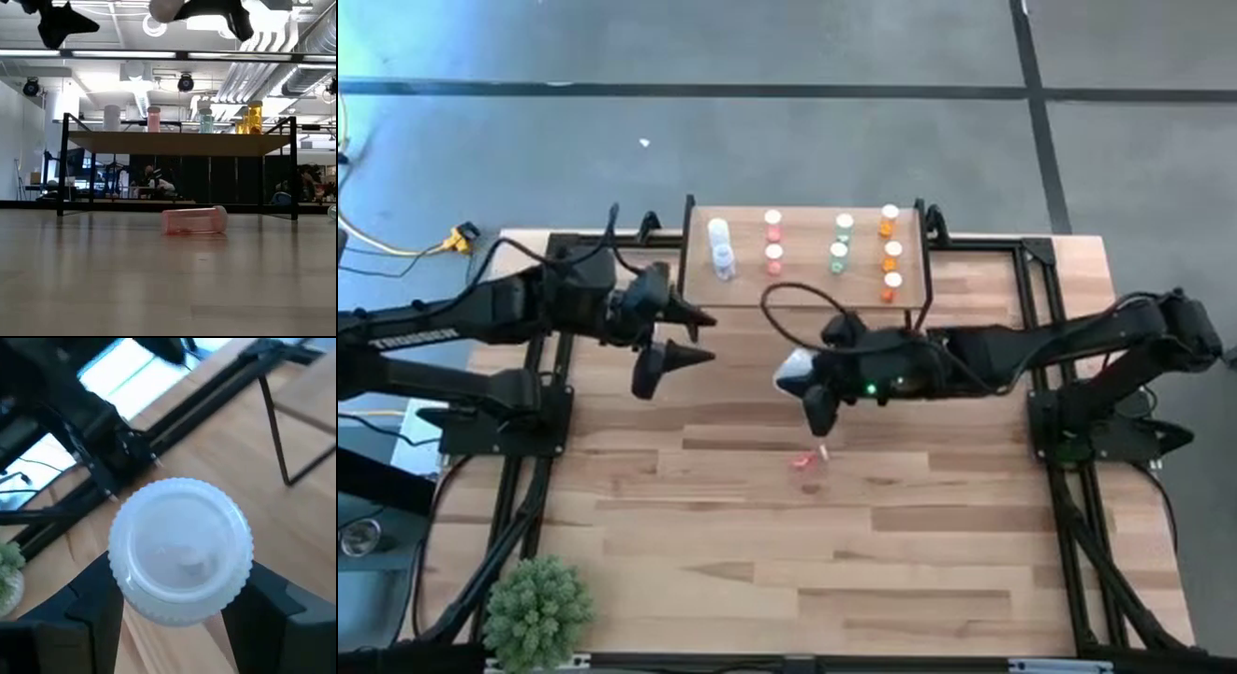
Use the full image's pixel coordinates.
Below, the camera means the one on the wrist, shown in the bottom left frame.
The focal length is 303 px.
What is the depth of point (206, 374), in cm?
66.3
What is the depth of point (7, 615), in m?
0.53
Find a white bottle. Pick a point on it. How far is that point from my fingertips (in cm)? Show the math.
Where the fingertips would meet: pixel (172, 557), depth: about 10.9 cm
White bottle: pixel (182, 549), depth: about 7.3 cm
Ahead = object depth - fingertip depth = 7.3 - 10.9 = -3.6 cm
Right of the fingertips: about -0.1 cm
Down from the fingertips: about -0.8 cm
Distance = sqrt(ahead^2 + right^2 + down^2) = sqrt((-3.6)^2 + (-0.1)^2 + (-0.8)^2) = 3.7 cm
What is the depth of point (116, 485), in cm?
56.8
